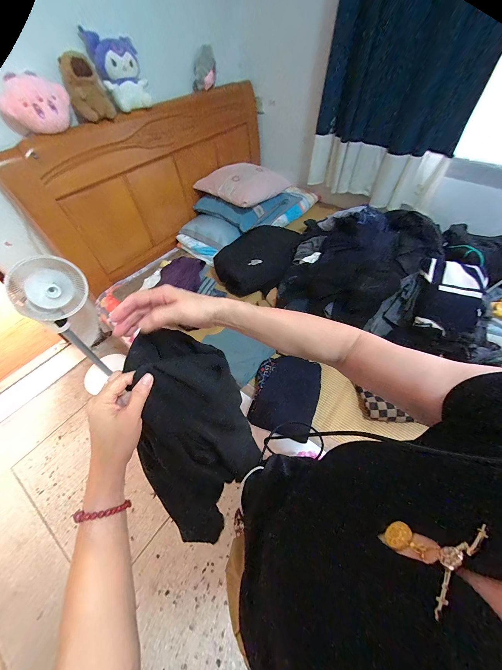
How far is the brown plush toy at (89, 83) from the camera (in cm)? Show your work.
Edge pixels: (66, 51), (100, 121)
Actual size ≈ 31.7 cm
Size in pixels = √((100 − 66)² + (121 − 51)²) = 78 px
Focal length ≈ 240 px
Depth = focal length × actual size / size in pixels = 240 × 31.7 / 78 = 97.5 cm
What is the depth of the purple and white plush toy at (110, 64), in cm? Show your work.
Edge pixels: (81, 26), (125, 113)
Actual size ≈ 42.1 cm
Size in pixels = √((125 − 81)² + (113 − 26)²) = 97 px
Depth = focal length × actual size / size in pixels = 240 × 42.1 / 97 = 104.2 cm
